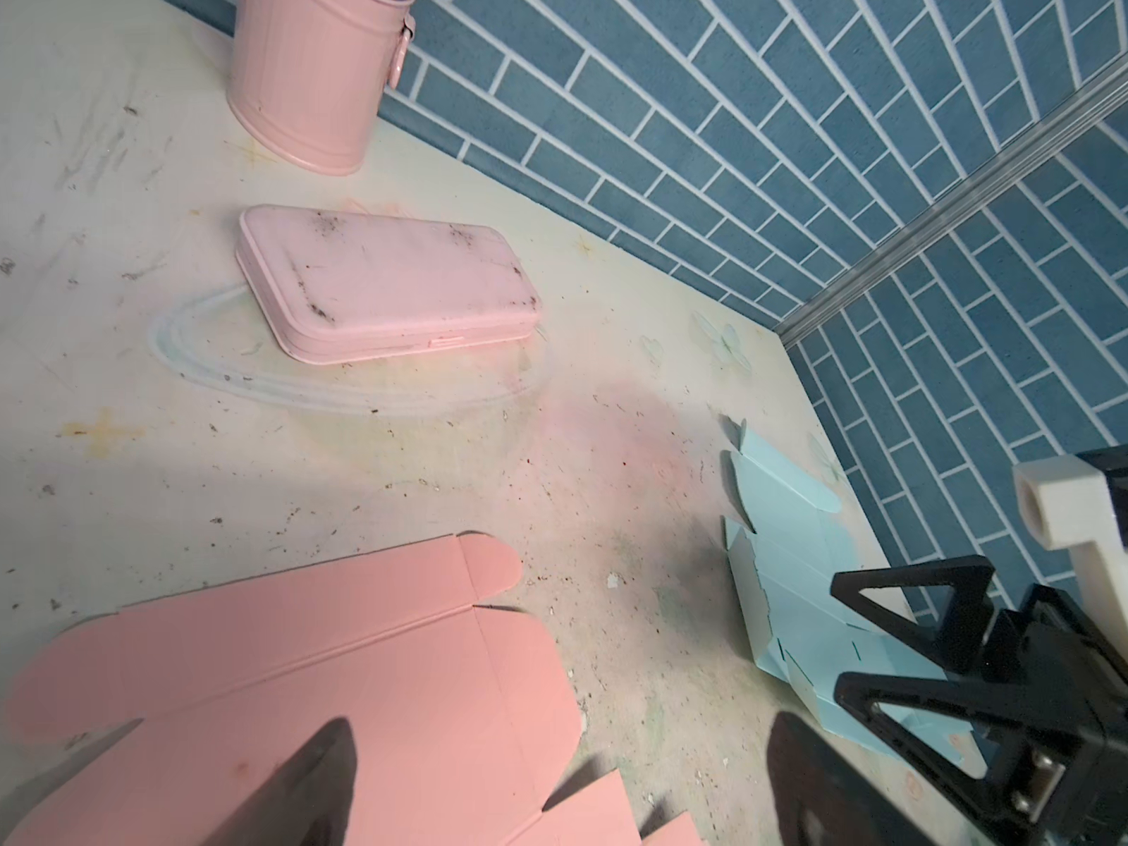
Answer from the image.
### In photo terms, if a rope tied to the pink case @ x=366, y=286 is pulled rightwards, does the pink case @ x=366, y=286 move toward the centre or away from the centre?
toward the centre

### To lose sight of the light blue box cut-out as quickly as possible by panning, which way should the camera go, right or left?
left

